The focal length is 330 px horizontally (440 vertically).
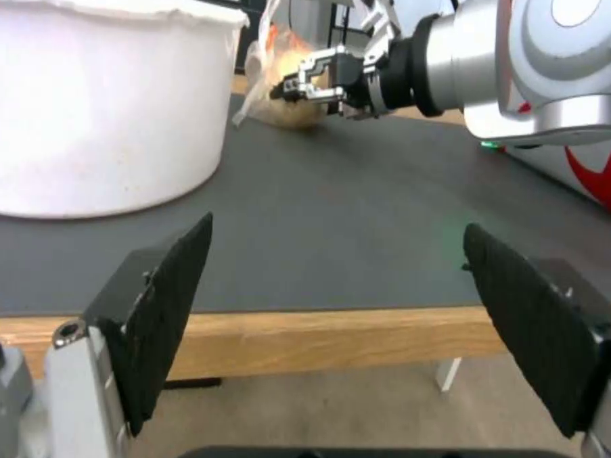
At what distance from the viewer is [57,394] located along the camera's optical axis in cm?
6.3

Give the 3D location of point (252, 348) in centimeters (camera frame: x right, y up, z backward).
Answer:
(-2.5, -4.3, -15.8)

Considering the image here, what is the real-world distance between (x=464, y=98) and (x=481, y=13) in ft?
0.161

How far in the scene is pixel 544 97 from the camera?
0.246m

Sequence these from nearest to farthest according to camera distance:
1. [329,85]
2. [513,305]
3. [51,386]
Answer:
[51,386], [513,305], [329,85]

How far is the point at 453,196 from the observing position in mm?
315

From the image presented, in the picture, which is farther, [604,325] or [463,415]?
[463,415]

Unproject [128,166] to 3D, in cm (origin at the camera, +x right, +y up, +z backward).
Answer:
(-10.5, 2.8, -19.7)

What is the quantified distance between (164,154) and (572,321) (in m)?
0.210

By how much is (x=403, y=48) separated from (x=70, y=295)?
0.293 m

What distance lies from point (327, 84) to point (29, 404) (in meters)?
0.338

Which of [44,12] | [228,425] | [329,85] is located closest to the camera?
[44,12]

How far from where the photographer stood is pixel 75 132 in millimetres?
174

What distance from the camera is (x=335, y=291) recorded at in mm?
183

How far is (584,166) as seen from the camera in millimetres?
353

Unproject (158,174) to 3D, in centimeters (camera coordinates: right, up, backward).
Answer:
(-9.4, 2.7, -21.3)

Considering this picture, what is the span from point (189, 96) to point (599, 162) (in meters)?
0.405

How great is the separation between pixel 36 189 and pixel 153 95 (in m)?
0.074

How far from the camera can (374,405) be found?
1109 mm

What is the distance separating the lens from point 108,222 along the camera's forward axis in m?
0.198

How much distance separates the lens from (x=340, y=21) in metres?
2.678

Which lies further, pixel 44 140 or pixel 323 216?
pixel 323 216

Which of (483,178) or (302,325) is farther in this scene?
(483,178)
